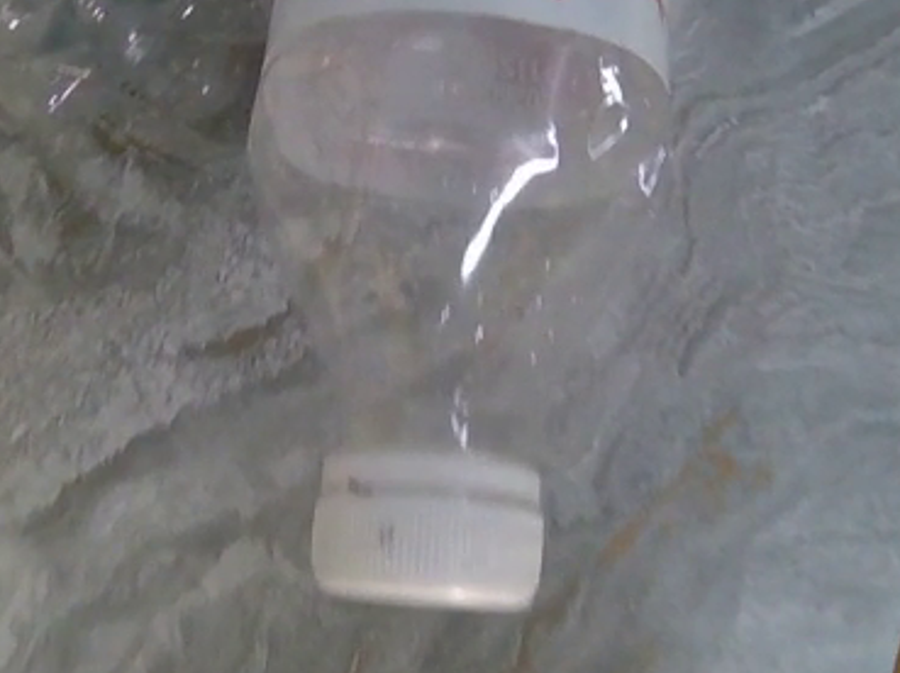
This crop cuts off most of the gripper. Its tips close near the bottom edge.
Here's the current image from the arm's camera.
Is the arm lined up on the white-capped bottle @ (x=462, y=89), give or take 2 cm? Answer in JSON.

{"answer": false}

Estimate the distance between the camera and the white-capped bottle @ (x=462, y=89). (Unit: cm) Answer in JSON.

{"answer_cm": 12.0}

